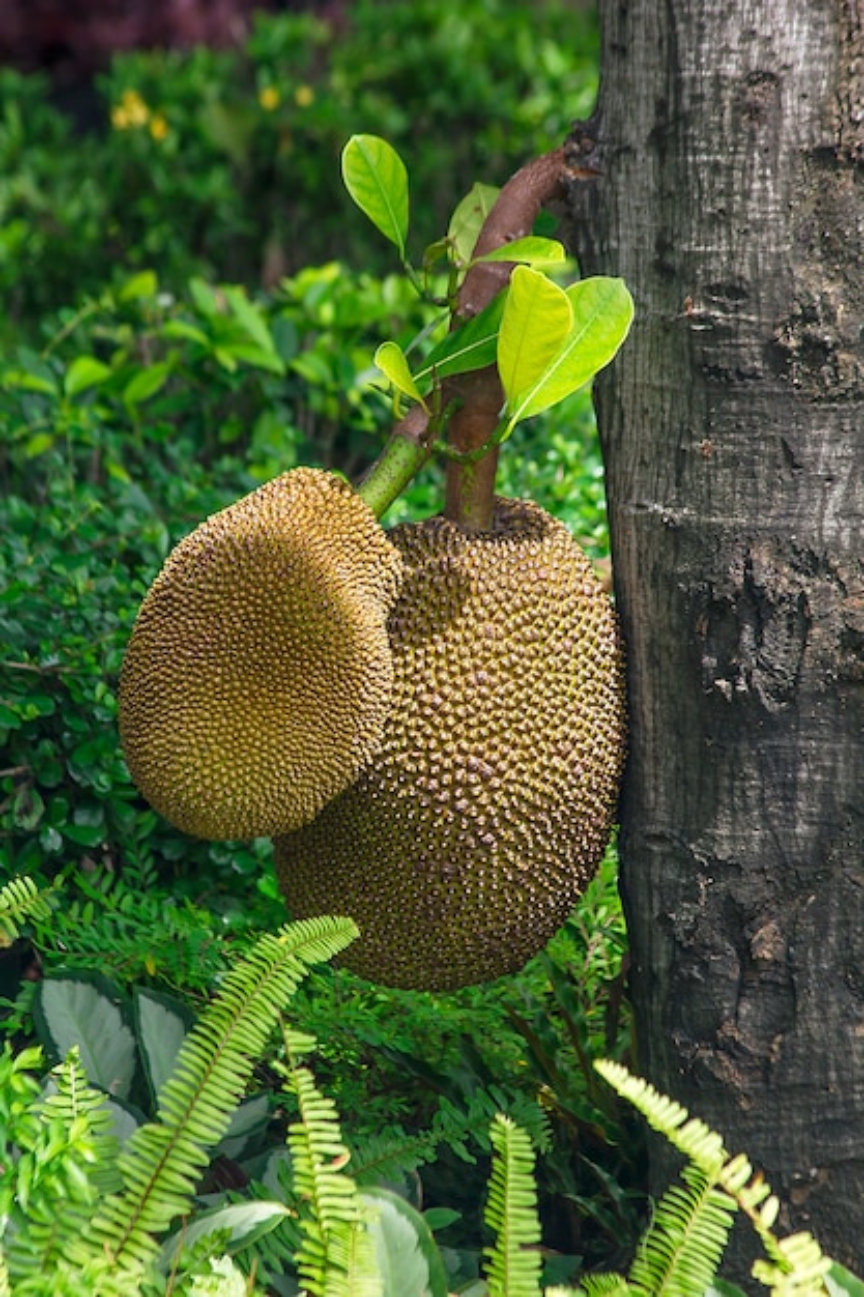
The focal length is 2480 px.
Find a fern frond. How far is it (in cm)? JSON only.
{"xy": [206, 1088], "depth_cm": 180.1}
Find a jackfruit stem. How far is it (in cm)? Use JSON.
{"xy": [485, 380], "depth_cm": 204.9}
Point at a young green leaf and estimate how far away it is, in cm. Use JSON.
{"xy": [577, 347], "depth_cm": 196.7}
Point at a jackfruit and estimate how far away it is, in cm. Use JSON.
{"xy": [475, 761], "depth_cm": 197.5}
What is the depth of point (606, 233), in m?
2.037
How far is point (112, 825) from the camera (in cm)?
253.9
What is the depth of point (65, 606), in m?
2.590
